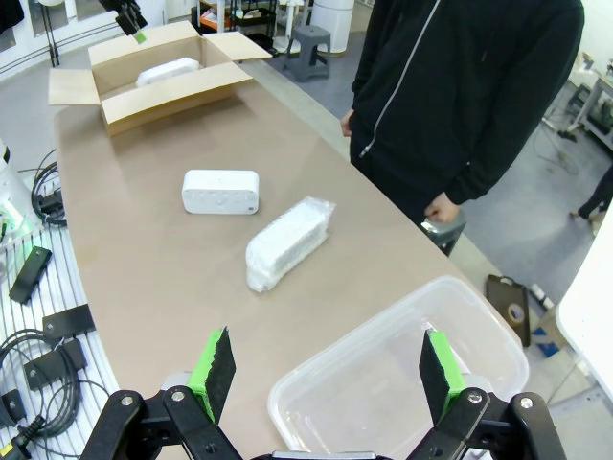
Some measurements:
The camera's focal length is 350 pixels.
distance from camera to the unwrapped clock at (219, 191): 579mm
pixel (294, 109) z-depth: 2426mm
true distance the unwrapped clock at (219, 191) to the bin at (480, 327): 473mm
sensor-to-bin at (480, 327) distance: 462mm
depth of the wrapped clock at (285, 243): 512mm
